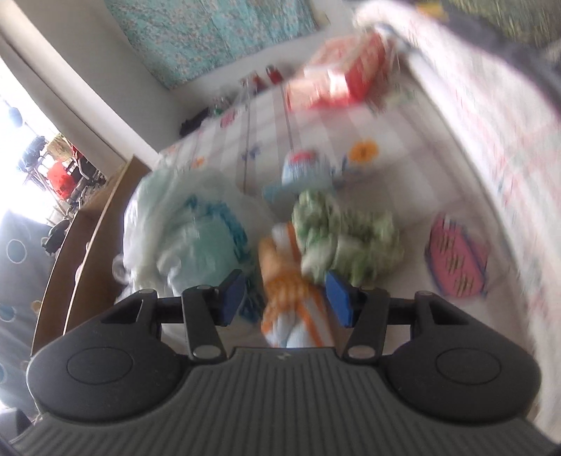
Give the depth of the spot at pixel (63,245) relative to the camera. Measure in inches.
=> 17 inches
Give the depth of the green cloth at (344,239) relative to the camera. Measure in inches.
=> 7 inches
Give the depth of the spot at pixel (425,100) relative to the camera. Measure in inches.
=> 10 inches
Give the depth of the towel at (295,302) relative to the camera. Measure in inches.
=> 7 inches
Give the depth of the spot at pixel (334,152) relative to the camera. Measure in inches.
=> 12 inches
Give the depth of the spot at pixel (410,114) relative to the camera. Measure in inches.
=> 10 inches
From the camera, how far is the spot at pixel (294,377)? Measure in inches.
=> 2 inches
